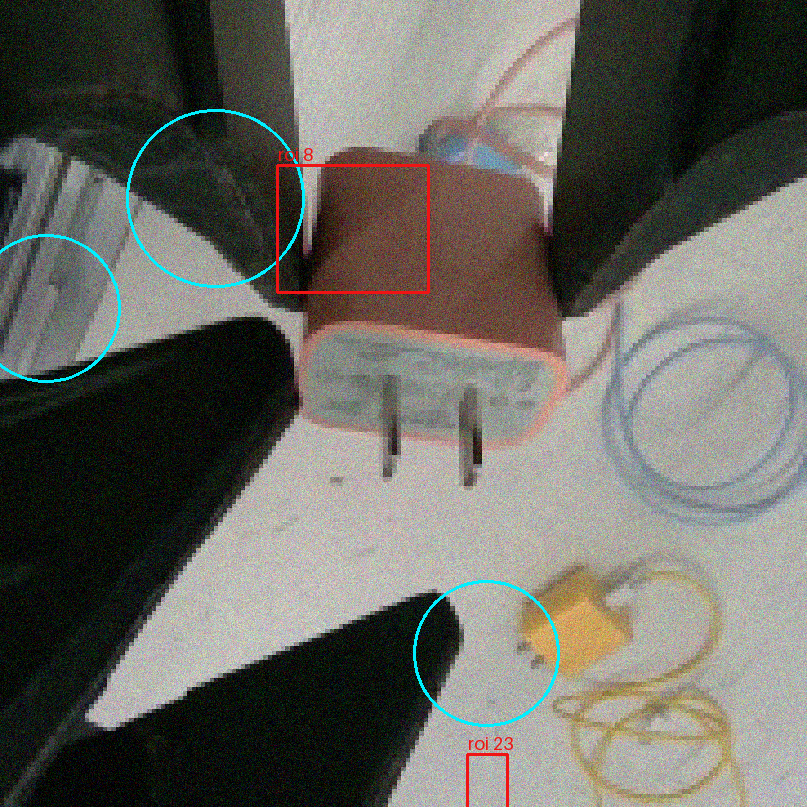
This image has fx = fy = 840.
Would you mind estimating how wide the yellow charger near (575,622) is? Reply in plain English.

The yellow charger near (575,622) is approximately 4.5 cm in width.

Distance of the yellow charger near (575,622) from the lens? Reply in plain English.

From the lens, the yellow charger near (575,622) is about 43.0 cm away.

